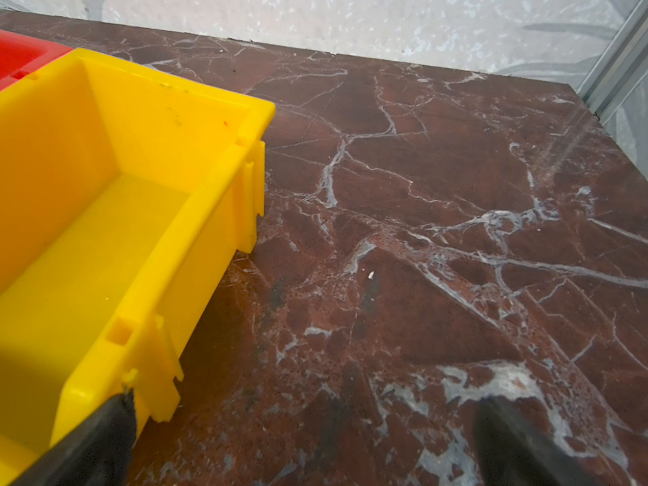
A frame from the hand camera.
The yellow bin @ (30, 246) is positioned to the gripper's left.
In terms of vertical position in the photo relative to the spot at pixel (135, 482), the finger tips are further up.
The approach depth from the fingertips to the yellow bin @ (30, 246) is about 10 cm.
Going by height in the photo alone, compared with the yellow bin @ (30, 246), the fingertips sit lower.
